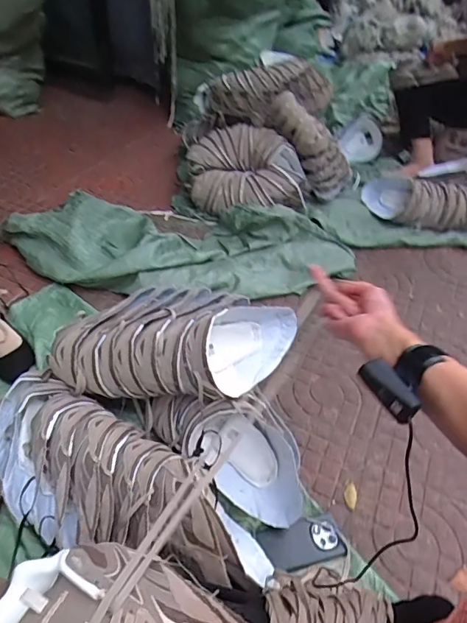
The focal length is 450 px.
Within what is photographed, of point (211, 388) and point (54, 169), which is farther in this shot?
point (54, 169)

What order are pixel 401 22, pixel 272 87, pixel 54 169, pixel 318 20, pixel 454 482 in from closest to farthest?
pixel 454 482
pixel 272 87
pixel 54 169
pixel 318 20
pixel 401 22

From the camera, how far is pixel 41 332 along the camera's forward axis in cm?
102.0

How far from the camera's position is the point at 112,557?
1.391 ft

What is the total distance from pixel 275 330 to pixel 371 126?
54.80 inches

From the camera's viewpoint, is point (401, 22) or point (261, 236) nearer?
point (261, 236)

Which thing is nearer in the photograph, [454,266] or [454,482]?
[454,482]

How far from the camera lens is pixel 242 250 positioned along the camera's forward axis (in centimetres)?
135.5

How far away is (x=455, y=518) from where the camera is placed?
2.843 feet

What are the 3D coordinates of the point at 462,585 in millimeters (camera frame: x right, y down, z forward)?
(394, 471, 772)

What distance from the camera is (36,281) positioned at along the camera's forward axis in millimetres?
1182

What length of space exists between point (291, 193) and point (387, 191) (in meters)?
0.387

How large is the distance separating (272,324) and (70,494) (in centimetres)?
47.0

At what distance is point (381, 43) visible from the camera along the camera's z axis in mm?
1928

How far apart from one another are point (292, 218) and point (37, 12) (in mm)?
1097

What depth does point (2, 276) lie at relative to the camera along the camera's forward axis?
1169 millimetres

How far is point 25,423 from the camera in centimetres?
81.8

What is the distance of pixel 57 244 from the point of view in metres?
1.224

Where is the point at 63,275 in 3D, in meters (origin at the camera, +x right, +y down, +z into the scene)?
(-0.436, -0.092, 1.156)

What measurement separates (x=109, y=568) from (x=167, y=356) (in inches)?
15.79

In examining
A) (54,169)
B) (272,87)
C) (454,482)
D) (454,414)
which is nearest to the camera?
(454,414)

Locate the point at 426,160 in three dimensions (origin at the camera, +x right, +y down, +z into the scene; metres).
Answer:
(0.770, -0.605, 1.798)

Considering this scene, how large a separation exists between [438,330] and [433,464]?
1.448ft
